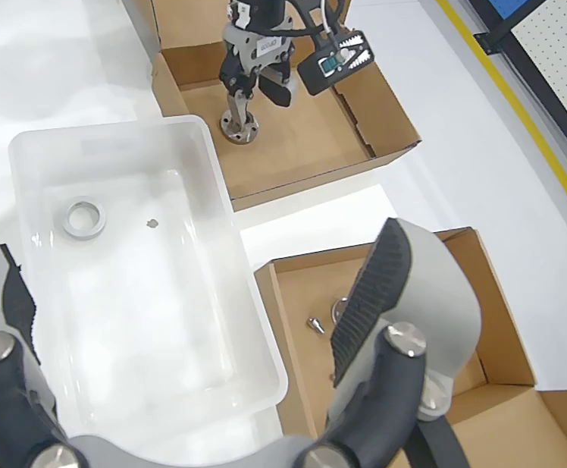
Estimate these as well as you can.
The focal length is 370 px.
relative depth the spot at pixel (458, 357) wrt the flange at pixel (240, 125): -15.0 inches
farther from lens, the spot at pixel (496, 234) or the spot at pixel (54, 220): The spot at pixel (496, 234)
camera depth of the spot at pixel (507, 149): 71.2 inches
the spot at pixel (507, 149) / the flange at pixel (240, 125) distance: 67.6 inches
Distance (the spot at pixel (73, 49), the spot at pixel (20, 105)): 4.3 inches
